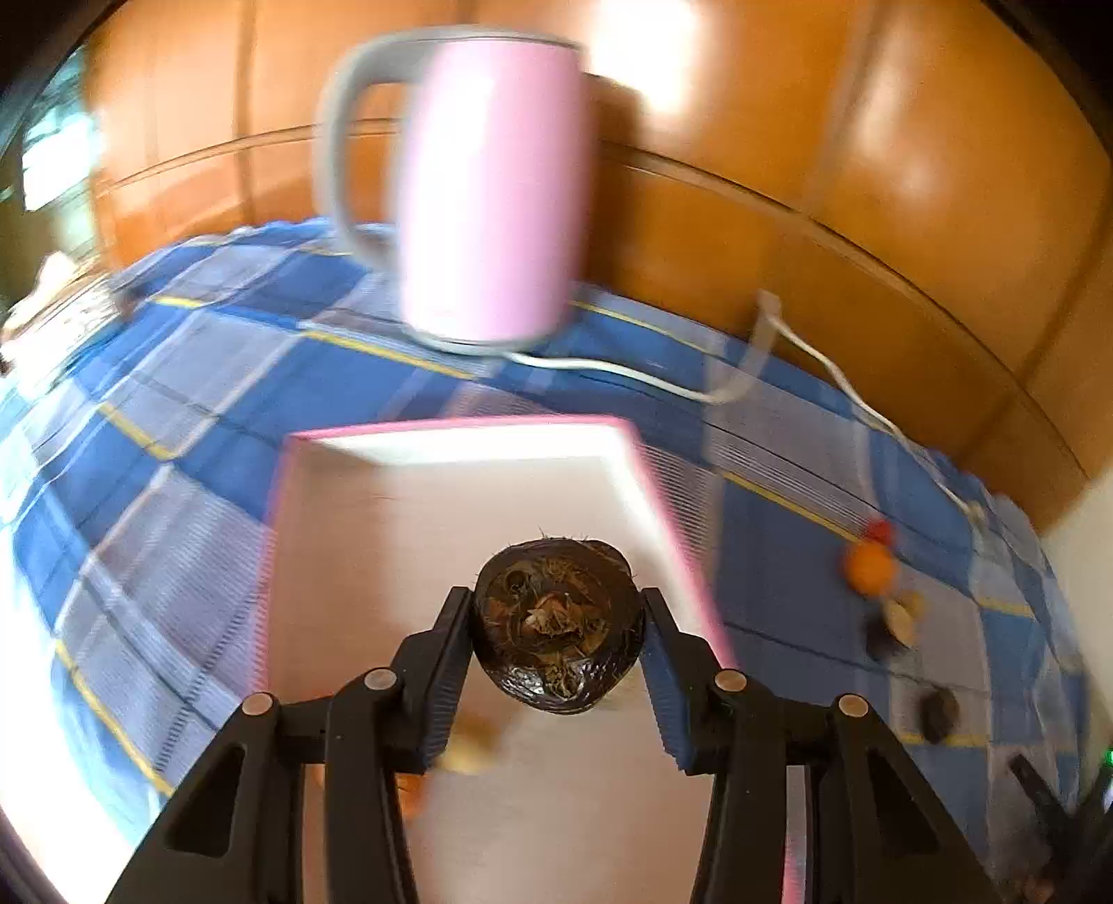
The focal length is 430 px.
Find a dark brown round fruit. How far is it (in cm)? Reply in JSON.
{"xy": [556, 631], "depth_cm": 9.3}
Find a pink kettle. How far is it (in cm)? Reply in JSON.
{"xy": [487, 194], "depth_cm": 21.5}
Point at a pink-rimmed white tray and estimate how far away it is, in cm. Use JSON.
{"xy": [451, 487], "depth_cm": 22.3}
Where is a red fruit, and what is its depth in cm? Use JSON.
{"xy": [881, 532], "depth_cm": 25.7}
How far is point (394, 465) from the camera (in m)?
0.22
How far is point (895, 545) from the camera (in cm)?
27.5
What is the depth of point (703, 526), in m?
0.24
